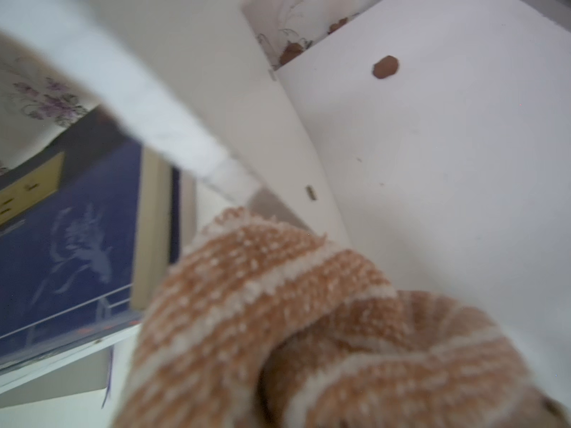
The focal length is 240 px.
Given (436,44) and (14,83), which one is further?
(14,83)

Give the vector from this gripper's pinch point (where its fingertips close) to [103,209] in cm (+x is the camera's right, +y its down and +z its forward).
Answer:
(-10.1, -5.2, 3.6)

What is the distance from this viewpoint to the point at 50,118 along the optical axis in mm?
420

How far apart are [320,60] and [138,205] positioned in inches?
12.09

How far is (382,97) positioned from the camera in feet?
0.861

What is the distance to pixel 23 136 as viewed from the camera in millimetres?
433

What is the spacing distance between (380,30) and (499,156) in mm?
211

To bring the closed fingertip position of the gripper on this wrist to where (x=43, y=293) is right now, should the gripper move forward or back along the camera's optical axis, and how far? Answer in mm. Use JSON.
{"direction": "forward", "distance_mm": 32}

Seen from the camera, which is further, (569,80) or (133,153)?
(569,80)

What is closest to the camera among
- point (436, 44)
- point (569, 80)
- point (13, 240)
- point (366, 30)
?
point (13, 240)

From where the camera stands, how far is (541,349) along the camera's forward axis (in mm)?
143

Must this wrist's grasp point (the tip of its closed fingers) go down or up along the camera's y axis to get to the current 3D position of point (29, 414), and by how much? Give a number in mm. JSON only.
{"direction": "down", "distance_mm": 195}

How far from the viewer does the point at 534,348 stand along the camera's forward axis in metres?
0.144

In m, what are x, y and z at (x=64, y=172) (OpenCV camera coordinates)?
(-0.145, -0.026, 0.165)

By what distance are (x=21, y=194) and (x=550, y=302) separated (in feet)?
1.199

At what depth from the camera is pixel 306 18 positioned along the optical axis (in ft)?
1.195

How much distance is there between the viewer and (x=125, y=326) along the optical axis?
10.8cm

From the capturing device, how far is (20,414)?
342 mm

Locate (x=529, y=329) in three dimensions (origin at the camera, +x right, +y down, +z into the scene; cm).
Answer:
(15.8, 7.0, 14.8)

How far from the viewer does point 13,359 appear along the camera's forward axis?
119mm

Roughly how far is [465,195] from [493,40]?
0.532 feet

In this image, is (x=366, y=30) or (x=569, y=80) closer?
(x=569, y=80)

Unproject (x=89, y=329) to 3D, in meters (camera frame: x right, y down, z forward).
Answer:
(-0.083, 0.046, 0.106)

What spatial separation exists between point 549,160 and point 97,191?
12.25 inches

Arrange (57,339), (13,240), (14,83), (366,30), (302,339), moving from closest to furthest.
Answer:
(302,339) < (57,339) < (13,240) < (366,30) < (14,83)

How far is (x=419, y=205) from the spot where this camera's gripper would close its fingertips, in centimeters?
16.8

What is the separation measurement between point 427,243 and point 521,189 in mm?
78
